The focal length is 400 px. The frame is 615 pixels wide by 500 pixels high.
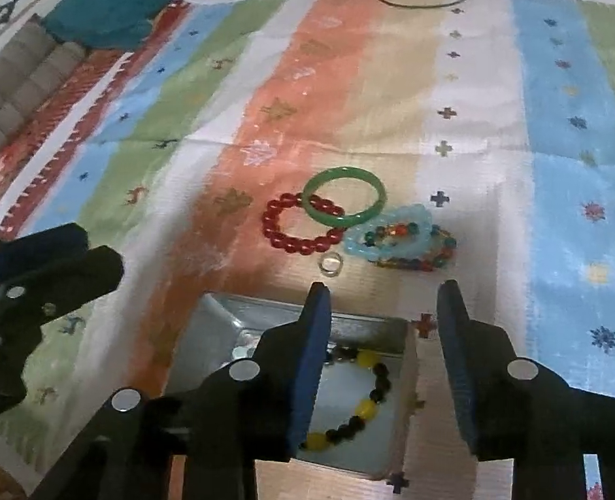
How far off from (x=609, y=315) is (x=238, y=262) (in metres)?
0.301

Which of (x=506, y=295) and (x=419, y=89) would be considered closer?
(x=506, y=295)

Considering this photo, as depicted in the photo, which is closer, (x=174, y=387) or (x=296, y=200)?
(x=174, y=387)

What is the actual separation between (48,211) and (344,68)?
439 mm

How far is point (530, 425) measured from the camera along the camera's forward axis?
0.063 metres

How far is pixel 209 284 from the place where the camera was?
336 millimetres

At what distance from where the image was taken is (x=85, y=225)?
0.430m

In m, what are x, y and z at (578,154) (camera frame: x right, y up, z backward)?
(0.251, 0.085, -0.305)

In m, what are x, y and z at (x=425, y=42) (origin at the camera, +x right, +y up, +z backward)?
(0.145, 0.267, -0.453)

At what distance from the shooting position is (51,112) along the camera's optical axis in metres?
0.623

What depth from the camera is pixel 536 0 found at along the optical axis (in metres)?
0.463

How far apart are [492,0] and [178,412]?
0.650 metres

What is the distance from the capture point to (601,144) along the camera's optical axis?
0.304m

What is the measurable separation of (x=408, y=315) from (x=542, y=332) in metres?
0.099

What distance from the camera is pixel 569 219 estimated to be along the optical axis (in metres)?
0.279

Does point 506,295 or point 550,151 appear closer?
point 506,295

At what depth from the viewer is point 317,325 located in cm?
10.9

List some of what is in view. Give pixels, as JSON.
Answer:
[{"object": "silver tin box", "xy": [402, 354]}, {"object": "red bead bracelet", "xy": [297, 227]}, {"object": "yellow-and-dark bead bracelet", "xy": [369, 403]}, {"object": "green bangle", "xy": [344, 195]}, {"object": "small clear ring", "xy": [331, 264]}]
